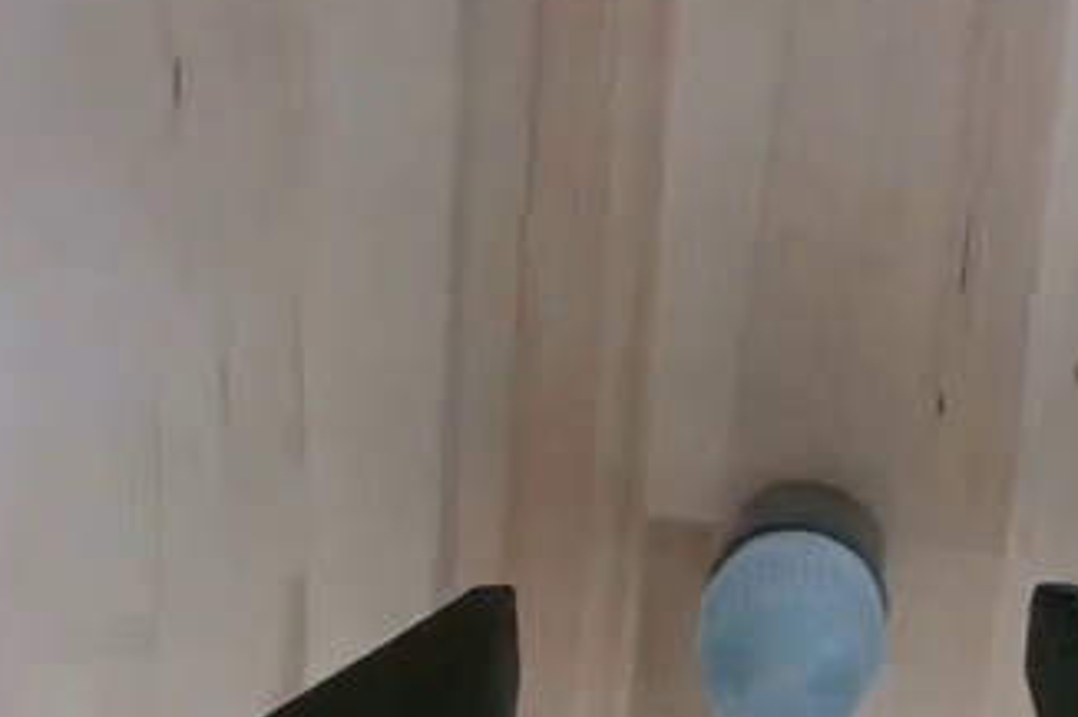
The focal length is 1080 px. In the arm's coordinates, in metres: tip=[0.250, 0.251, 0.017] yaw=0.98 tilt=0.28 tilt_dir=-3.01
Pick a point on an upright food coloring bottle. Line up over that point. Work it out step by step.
Upright food coloring bottle: at (791, 629)
Where the gripper would land: (799, 650)
Offset right in the image ≈ 0.001 m
Offset up in the image ≈ 0.007 m
Image right, in the arm's axes = (cos(yaw), sin(yaw)) = (cos(0.98), sin(0.98)) = (0.557, 0.830)
Image up, in the arm's axes = (-sin(yaw), cos(yaw)) = (-0.830, 0.557)
Move = offset right × image right + offset up × image up = 0.001 × (0.557, 0.830) + 0.007 × (-0.830, 0.557) = (-0.005, 0.005) m
Target = tip + move = (0.250, 0.251) + (-0.005, 0.005) = (0.245, 0.256) m
Distance to move = √((-0.005)² + 0.005²) = 0.007 m
Lined up already (within 0.02 m)? 0.007 < 0.02, so yes
